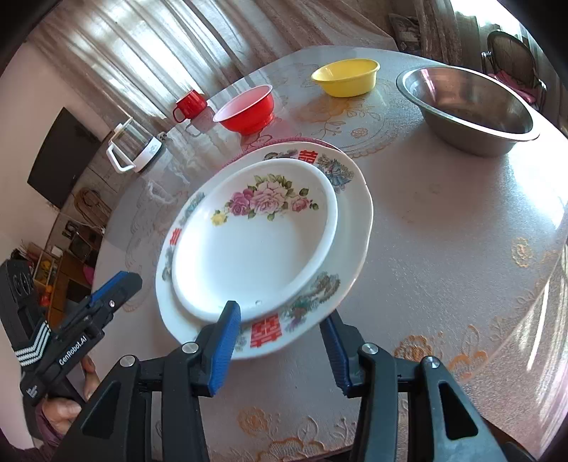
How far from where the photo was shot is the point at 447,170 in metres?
0.146

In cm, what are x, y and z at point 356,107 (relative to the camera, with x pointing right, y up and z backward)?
(10.8, 19.7, -24.5)

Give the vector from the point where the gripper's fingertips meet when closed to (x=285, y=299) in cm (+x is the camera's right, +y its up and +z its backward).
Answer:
(0.3, 0.8, 0.9)

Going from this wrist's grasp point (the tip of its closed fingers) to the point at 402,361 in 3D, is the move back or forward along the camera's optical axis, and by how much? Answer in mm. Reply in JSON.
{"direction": "back", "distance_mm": 60}

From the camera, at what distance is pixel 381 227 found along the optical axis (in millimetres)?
157

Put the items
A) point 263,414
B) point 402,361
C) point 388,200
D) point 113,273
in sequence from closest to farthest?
point 402,361, point 263,414, point 388,200, point 113,273

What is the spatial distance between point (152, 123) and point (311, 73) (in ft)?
5.442

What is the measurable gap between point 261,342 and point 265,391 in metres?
0.064

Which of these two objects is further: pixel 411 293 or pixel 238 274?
pixel 238 274

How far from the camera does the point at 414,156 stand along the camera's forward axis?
0.169 metres

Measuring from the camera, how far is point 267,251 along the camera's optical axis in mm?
172

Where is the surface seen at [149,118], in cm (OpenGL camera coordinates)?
(-107.5, 108.2, -134.8)

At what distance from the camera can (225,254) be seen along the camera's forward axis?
0.186 metres

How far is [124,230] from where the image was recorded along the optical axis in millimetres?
411

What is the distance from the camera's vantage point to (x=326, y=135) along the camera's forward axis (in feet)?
0.779

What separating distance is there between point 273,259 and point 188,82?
1854 millimetres

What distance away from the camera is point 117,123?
1.229 meters

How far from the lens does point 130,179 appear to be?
0.621 m

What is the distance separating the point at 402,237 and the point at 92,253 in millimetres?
2696

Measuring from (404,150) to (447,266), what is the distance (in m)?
0.126

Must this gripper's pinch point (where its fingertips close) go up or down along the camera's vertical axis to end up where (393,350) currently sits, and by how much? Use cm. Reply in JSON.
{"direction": "down", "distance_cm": 2.9}

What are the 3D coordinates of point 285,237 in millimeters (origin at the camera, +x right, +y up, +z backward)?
(5, 9, -170)

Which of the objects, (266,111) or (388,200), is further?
(266,111)

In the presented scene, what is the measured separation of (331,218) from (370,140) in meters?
0.138

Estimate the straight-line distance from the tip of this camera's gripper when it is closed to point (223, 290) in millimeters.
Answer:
55

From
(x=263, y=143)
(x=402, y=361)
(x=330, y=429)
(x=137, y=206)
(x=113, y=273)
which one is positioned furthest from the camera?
(x=137, y=206)

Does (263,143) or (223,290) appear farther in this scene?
(263,143)
